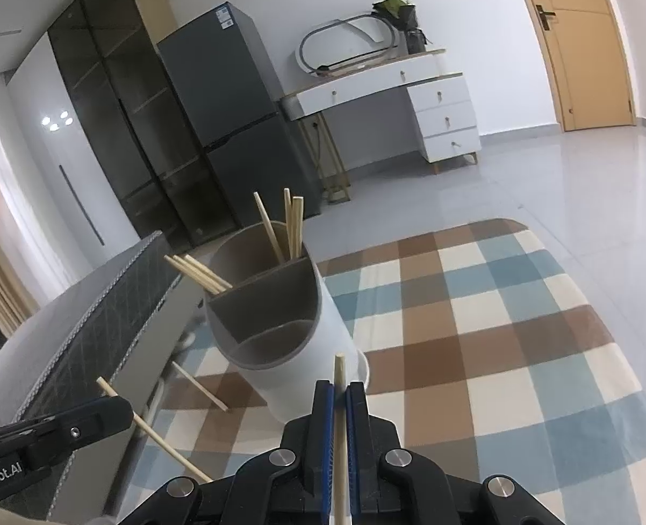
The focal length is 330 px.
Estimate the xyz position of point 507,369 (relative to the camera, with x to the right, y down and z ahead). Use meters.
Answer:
(0.176, 0.098, 0.268)

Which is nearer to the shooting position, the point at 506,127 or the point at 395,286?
the point at 395,286

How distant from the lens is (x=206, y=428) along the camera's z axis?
13.92 inches

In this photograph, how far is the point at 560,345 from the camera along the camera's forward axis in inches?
10.23

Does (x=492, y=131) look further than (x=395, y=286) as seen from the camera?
Yes

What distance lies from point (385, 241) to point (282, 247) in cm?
109.4

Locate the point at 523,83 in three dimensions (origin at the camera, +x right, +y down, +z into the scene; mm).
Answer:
(1400, -1360, 1825)

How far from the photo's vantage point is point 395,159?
7.370 feet

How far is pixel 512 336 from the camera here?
11.76 inches

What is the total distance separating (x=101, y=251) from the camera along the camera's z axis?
2275 millimetres

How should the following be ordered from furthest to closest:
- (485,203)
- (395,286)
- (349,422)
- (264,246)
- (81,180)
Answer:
1. (81,180)
2. (485,203)
3. (395,286)
4. (264,246)
5. (349,422)

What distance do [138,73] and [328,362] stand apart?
2201 millimetres

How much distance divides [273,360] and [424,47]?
2170 mm

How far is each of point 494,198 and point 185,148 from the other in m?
1.751

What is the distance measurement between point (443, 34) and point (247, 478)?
8.091 feet

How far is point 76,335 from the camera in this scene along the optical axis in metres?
0.680

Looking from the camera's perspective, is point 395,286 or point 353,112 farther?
point 353,112

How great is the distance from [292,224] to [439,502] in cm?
25.0

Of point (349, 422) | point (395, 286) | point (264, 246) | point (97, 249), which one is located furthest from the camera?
point (97, 249)

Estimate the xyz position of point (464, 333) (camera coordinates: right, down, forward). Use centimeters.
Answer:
(15.4, 7.5, 33.0)

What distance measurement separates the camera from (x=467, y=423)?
0.240m

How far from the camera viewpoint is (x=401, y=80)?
5.090ft

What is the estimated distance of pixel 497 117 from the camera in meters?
1.996
